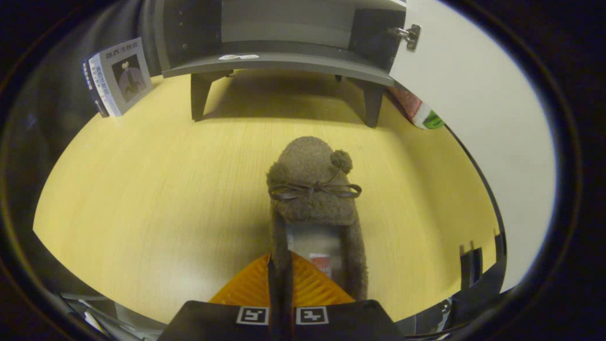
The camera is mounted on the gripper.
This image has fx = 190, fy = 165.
What distance is pixel column 356, row 141 from the camera at in cm?

30 cm

Please give distance of pixel column 178, row 204 from pixel column 356, row 141. Give it in cm.

28 cm

Which is more close to camera, pixel column 315, row 81 or pixel column 152, row 291?

pixel column 152, row 291

Depth check: which is nearer the camera, pixel column 223, row 49 or pixel column 206, row 288?

pixel column 206, row 288

What distance is pixel column 290, row 65 from the camera at in cm?

22 cm

What's the range from the camera to pixel column 178, row 204 in cm?

19 cm

Pixel column 290, row 65 to pixel column 315, row 81, how far in cm?

25 cm

